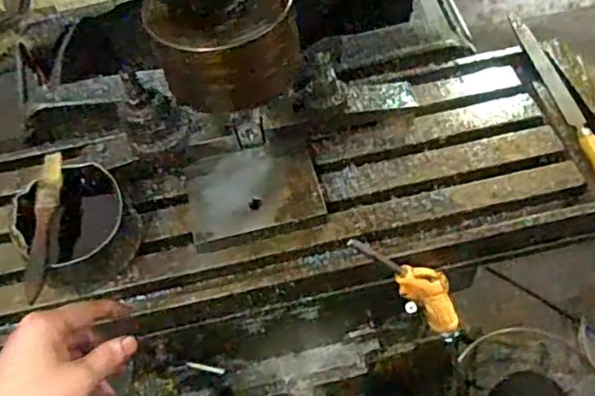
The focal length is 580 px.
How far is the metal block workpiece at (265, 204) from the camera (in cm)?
57.3
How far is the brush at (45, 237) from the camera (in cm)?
52.7
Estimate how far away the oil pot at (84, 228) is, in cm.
54.7
